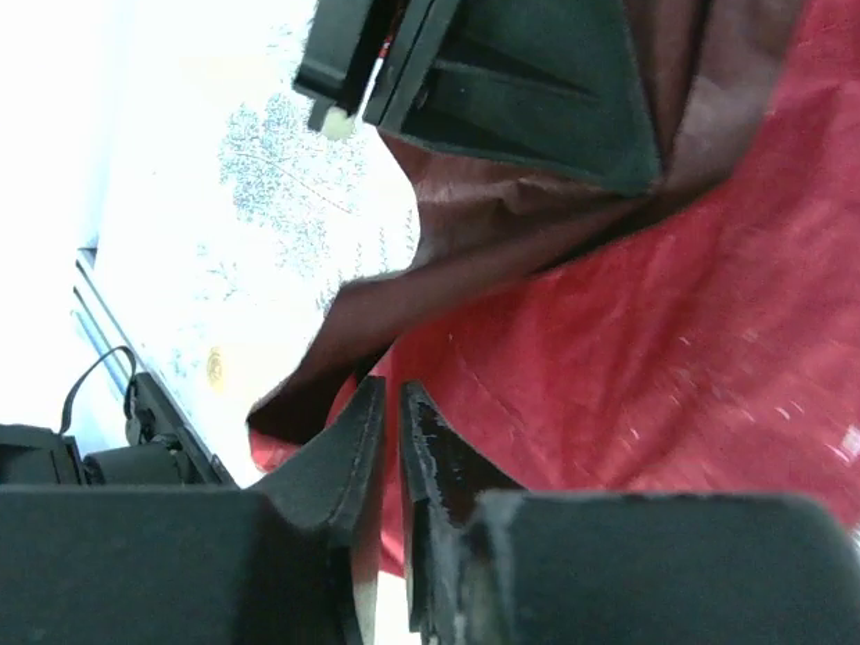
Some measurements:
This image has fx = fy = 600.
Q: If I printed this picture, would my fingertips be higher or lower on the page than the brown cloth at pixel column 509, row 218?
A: lower
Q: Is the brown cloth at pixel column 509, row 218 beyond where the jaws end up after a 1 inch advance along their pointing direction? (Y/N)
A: Y
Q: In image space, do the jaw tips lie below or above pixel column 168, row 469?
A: above
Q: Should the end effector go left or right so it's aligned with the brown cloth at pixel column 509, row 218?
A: right
